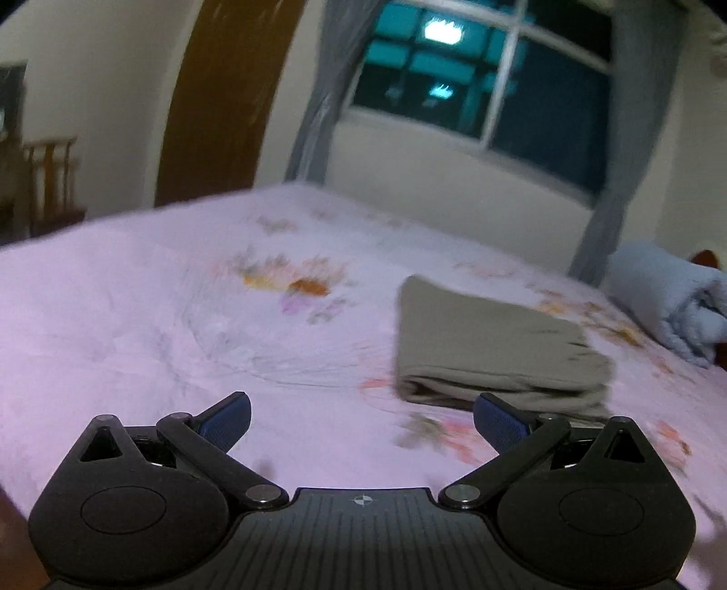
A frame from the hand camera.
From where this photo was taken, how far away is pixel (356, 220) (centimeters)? 102.3 cm.
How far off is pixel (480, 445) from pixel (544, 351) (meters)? 0.170 m.
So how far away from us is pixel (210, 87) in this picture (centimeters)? 167.0 cm.
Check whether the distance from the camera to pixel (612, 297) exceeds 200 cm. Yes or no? No.
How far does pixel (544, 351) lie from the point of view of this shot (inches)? 14.3 in.
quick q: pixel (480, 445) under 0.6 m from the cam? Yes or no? Yes.
